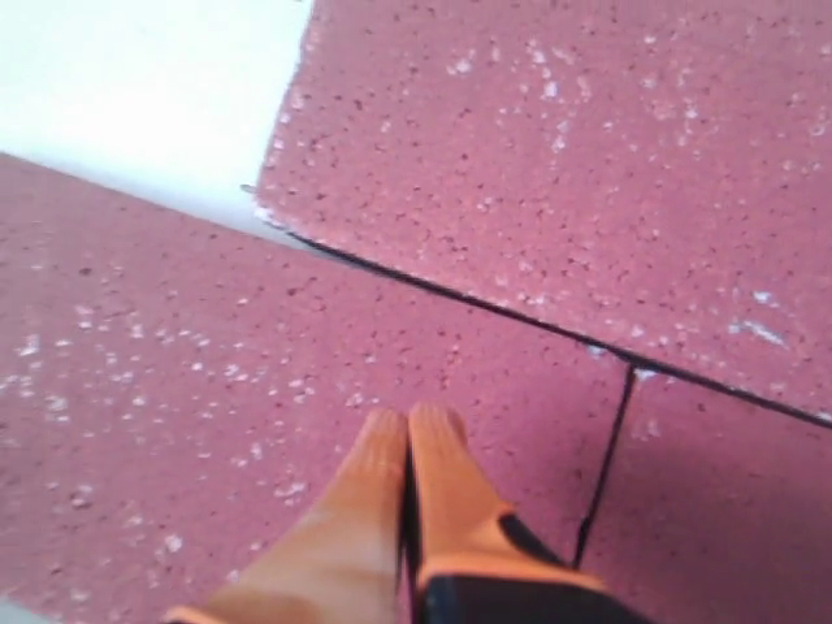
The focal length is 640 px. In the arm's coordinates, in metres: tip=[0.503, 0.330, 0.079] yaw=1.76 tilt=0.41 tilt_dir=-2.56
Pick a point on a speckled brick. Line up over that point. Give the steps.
Speckled brick: pixel (605, 169)
Where the gripper would land: (438, 410)
Error right in the picture ≈ 0.042 m
Error up in the picture ≈ 0.064 m
Picture right, in the arm's axes = (cos(yaw), sin(yaw)) = (cos(1.76), sin(1.76)) = (-0.188, 0.982)
Picture up, in the arm's axes = (-sin(yaw), cos(yaw)) = (-0.982, -0.188)
Move = error right × picture right + error up × picture up = 0.042 × (-0.188, 0.982) + 0.064 × (-0.982, -0.188) = (-0.071, 0.029) m
New position = tip + move = (0.503, 0.330) + (-0.071, 0.029) = (0.432, 0.359) m
Length of the move = √((-0.071)² + 0.029²) = 0.077 m
Lined up to begin with (within 0.02 m)? 0.077 ≥ 0.02, so no
